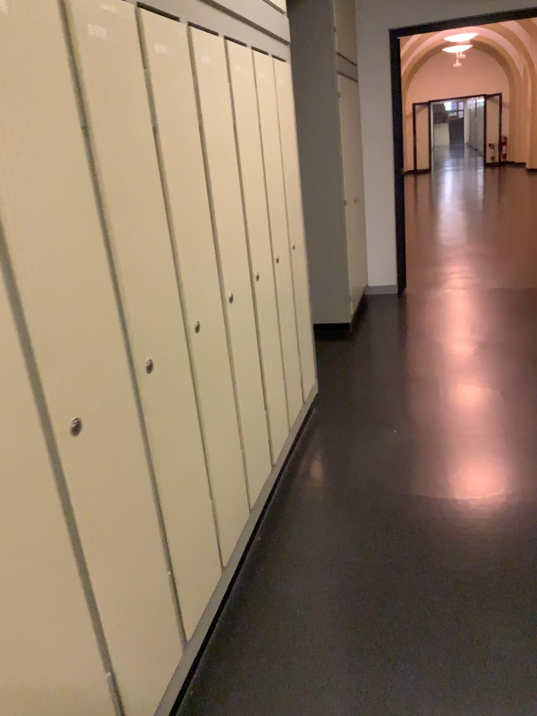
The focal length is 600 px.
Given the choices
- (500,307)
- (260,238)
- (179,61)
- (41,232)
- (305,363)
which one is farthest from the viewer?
(500,307)

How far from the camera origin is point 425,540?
7.19 feet

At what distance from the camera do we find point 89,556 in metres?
1.16

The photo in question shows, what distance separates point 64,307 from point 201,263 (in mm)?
702

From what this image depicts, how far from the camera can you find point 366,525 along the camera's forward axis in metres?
2.31

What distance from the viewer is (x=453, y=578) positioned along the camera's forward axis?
1.99 meters

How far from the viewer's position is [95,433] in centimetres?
120

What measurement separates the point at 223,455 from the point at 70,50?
4.03ft

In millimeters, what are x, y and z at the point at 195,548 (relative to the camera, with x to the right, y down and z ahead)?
(-202, 559, 1688)

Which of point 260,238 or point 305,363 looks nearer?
point 260,238

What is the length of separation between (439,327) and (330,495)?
237 centimetres

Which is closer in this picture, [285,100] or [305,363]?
[285,100]

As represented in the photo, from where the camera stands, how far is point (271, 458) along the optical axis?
2.49 metres

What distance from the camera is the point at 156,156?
147 cm

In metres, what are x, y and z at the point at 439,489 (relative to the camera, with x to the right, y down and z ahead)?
(0.72, 0.58, 2.49)

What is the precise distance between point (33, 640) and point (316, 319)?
3.84 m

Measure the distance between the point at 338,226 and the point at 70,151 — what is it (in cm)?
362

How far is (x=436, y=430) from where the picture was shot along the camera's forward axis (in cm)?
298

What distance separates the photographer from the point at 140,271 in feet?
4.56

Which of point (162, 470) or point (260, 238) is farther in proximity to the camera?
point (260, 238)

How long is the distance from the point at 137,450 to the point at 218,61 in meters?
1.27

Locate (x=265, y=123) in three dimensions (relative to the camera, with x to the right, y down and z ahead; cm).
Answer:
(-1, -93, 244)

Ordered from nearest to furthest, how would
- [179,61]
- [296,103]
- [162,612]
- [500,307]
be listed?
[162,612]
[179,61]
[296,103]
[500,307]
